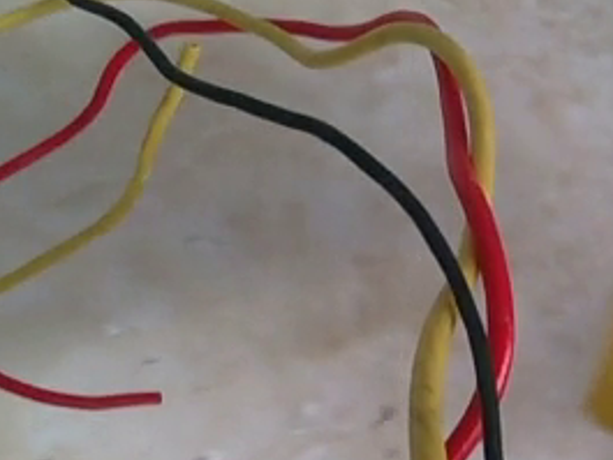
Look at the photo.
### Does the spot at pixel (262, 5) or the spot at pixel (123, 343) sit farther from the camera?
The spot at pixel (262, 5).

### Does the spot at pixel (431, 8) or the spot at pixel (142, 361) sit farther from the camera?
The spot at pixel (431, 8).

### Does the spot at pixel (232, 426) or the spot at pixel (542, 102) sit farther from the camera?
The spot at pixel (542, 102).

